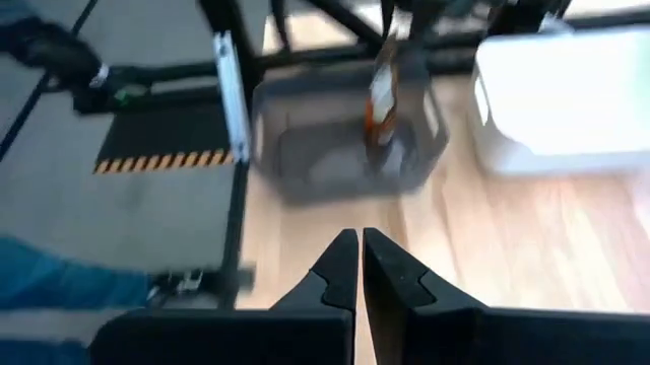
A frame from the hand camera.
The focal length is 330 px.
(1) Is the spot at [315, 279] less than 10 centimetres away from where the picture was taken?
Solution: Yes
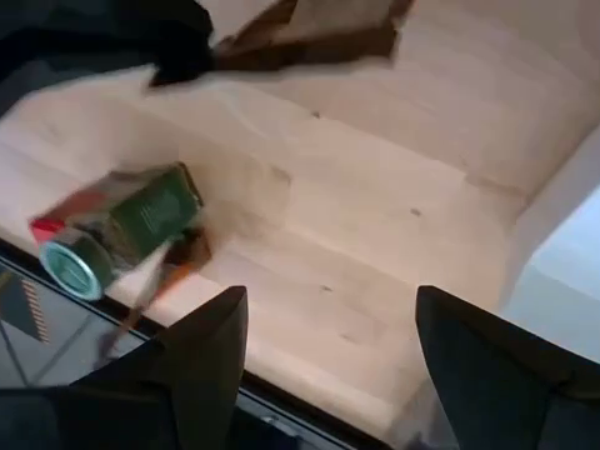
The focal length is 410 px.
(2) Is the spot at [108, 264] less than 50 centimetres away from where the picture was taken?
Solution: Yes
